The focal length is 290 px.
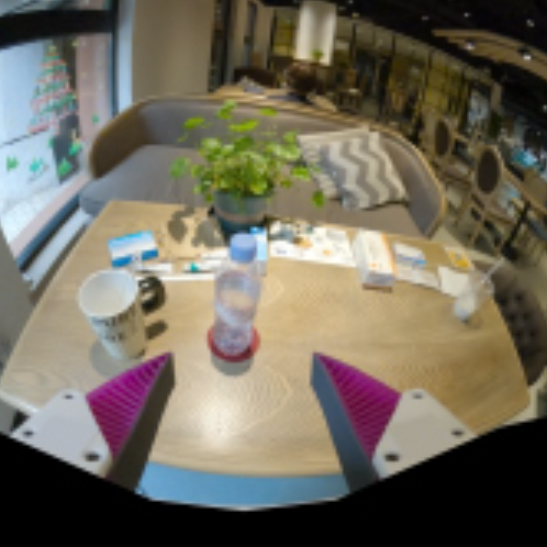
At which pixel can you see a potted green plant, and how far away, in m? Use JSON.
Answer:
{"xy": [245, 172], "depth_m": 0.576}

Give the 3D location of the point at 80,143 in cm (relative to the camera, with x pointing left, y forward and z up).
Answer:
(106.0, 120.9, 70.9)

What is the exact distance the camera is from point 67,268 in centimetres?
51.7

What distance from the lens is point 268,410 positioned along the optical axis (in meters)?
0.40

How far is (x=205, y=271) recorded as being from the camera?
1.929 ft

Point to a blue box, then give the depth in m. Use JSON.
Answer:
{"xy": [133, 248], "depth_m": 0.558}

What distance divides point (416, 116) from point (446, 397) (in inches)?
265.78

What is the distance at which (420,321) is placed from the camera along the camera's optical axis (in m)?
0.58

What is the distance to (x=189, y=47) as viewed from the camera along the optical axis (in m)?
2.06

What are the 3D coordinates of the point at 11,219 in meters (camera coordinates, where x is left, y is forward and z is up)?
(1.094, 0.809, 0.202)

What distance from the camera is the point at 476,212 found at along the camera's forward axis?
2.91 metres

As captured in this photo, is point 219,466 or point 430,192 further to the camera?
point 430,192

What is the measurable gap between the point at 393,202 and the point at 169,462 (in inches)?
59.12

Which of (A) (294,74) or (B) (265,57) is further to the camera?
(B) (265,57)

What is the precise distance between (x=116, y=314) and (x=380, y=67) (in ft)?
22.09

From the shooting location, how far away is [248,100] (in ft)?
4.73

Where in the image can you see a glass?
[466, 291]

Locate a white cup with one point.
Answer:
(116,308)

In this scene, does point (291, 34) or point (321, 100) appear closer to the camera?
point (321, 100)

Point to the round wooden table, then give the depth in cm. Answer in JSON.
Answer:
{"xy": [288, 377], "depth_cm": 44.9}

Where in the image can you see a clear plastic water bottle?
[238, 298]

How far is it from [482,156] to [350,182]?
187.7 centimetres

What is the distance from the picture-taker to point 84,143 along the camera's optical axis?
1240 mm
